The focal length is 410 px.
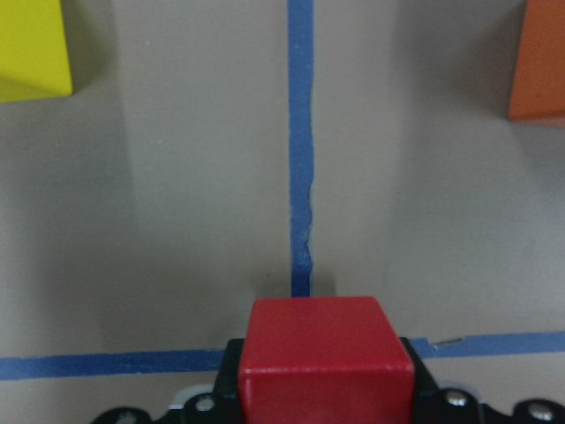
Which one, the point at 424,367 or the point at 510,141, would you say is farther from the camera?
the point at 510,141

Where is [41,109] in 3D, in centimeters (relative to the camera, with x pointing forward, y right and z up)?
(15.4, -9.2, 3.9)

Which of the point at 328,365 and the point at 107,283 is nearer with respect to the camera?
the point at 328,365

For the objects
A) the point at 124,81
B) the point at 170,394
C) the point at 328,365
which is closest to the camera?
the point at 328,365

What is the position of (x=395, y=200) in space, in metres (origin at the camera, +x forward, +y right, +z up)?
(0.167, 0.045, 0.006)

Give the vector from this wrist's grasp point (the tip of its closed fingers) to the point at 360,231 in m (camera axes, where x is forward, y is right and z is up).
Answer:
(0.008, 0.019, 0.050)

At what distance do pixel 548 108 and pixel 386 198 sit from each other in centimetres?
6.3

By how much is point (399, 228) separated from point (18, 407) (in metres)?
0.177

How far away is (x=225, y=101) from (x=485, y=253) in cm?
12.4

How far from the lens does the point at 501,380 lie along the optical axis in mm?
182

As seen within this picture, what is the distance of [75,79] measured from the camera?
0.153 metres

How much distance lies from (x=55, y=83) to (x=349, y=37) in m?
0.107

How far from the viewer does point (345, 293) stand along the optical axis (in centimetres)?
17.2

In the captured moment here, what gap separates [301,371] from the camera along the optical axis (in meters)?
0.118

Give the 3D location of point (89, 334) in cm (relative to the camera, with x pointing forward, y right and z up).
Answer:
(16.9, -8.1, -5.0)

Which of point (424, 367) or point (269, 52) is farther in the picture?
point (269, 52)

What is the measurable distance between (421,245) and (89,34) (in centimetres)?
15.3

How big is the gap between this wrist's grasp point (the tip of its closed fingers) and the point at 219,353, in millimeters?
42

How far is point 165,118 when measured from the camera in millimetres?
157

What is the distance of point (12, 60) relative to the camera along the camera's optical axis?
0.374 feet

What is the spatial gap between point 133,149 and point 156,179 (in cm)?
1.4

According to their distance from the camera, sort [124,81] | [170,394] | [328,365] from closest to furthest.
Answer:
[328,365], [124,81], [170,394]

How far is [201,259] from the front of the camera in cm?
16.7

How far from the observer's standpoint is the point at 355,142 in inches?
6.40

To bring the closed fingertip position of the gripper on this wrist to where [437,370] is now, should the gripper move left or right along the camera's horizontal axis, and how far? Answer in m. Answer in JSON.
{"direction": "right", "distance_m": 0.054}

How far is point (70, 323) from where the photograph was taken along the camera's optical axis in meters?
0.168

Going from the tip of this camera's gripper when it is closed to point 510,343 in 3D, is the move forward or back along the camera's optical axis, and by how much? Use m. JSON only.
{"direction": "forward", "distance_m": 0.019}
